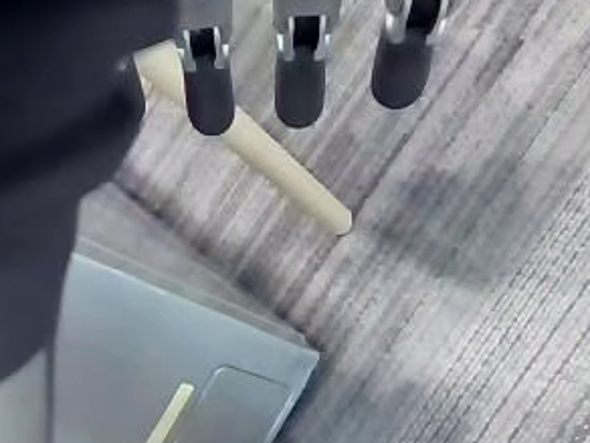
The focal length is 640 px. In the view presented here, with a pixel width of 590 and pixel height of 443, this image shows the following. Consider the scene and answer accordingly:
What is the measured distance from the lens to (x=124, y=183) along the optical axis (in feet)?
2.282

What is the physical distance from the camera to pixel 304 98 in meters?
0.186

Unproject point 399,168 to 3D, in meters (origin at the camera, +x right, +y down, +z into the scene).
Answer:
(0.080, -0.042, 0.523)

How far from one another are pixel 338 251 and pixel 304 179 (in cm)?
8.3

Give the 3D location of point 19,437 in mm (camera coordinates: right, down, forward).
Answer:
(-35, 28, 78)

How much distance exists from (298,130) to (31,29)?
0.545m

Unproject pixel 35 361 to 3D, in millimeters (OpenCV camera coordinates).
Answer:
(-32, 17, 74)

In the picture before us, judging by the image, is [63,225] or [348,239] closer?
[63,225]

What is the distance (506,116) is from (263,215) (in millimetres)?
208

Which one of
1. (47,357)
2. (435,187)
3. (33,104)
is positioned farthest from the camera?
(435,187)

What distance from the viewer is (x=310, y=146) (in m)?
0.578

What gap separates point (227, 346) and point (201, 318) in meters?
0.037

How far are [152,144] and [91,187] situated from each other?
64.6cm

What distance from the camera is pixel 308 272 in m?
0.529

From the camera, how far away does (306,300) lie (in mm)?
522

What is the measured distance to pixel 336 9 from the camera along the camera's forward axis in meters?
0.159

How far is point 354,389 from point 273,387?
0.068m

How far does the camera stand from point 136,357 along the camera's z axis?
33.8cm

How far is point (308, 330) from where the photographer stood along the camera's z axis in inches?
20.11

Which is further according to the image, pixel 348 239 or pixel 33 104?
pixel 348 239

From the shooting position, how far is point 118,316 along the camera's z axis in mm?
319

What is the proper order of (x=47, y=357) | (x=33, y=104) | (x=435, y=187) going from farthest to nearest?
(x=435, y=187), (x=47, y=357), (x=33, y=104)

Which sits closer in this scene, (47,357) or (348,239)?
(47,357)
